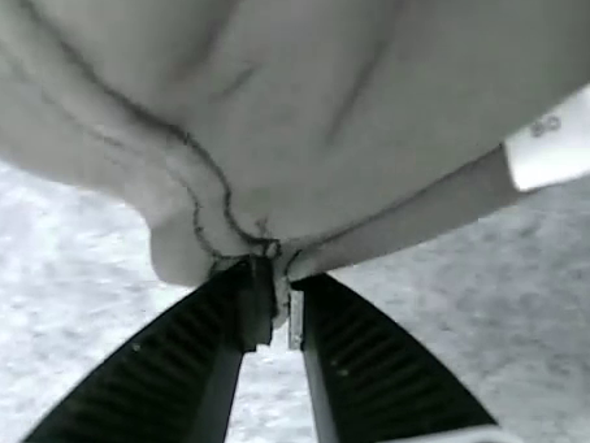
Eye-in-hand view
1. Need depth of the white label @ [559, 139] from the camera. Tell me briefly.
Roughly 10.1 centimeters.
2. Camera-to-point [56, 14] range? Tell me briefly.
Looks like 9.6 centimeters.
3. Depth-wise, which is further back, point [30, 337] or point [133, 382]? Tell me briefly.
Point [30, 337].
4. How far away from the viewer does point [380, 75] sit? Tell me briefly.
10.4 centimeters.
5. Guess how far point [529, 113] is from the lens. Tell me briefly.
About 10.1 centimeters.
